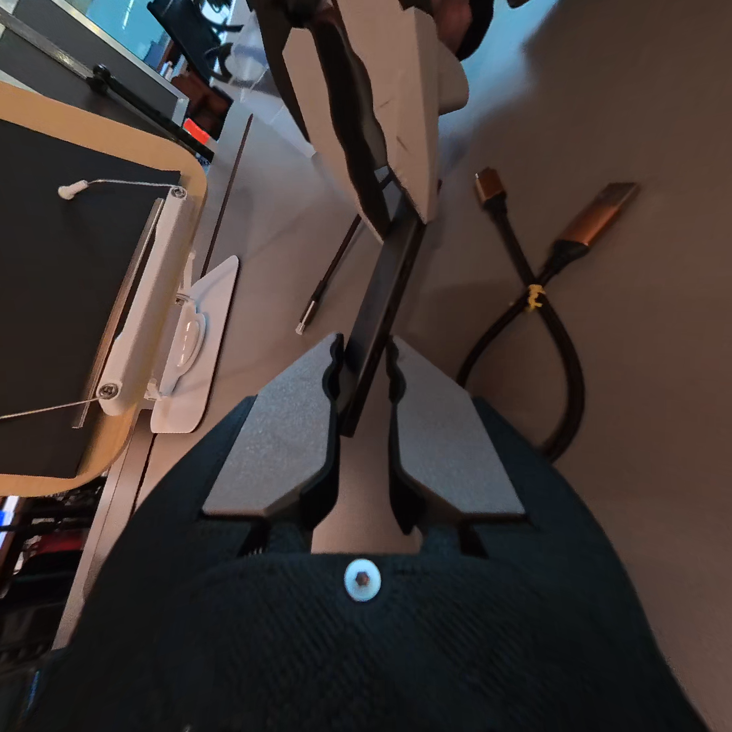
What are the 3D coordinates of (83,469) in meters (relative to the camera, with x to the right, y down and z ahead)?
(-0.210, 0.077, 0.228)

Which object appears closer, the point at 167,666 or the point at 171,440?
the point at 167,666

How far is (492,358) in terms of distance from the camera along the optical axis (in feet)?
0.469

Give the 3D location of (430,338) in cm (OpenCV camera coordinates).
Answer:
(3.6, -1.5, 16.9)

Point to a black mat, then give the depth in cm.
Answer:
[59,297], 24.7 cm

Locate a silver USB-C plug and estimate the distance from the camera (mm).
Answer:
(309, 313), 243 mm

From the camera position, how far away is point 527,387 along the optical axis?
0.130m

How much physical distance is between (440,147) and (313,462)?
22.4 cm

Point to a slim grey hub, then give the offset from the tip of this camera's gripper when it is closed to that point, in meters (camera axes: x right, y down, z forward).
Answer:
(380, 285), offset (0.007, -0.022, -0.012)

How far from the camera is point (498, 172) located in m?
0.170

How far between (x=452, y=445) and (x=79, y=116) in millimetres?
448

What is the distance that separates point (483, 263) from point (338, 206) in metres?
0.165

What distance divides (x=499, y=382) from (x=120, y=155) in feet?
1.302

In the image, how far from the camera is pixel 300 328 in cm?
24.7

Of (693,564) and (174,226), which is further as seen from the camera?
(174,226)

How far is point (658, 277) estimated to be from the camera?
11.2cm

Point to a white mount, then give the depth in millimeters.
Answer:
(186, 356), 388 millimeters

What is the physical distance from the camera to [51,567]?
1658 millimetres

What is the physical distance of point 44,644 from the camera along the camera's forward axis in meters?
0.505

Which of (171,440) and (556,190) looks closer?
(556,190)

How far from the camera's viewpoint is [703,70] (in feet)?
0.394
